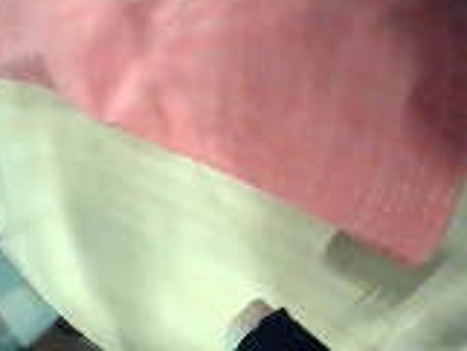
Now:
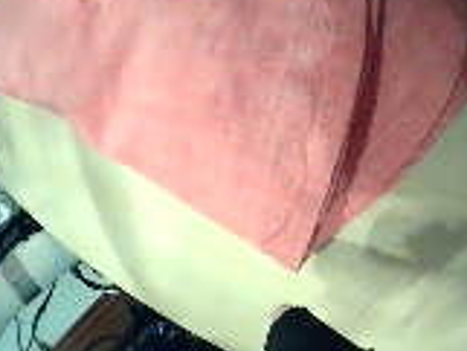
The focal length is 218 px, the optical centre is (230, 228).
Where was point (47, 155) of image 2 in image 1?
[73, 261]
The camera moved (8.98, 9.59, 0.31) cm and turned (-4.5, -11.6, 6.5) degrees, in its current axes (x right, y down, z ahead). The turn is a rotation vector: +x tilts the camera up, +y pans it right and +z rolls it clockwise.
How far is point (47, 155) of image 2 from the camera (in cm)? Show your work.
In image 1: (73, 261)
Lens distortion: too large to triangulate
Estimated depth ≈ 16.5 cm
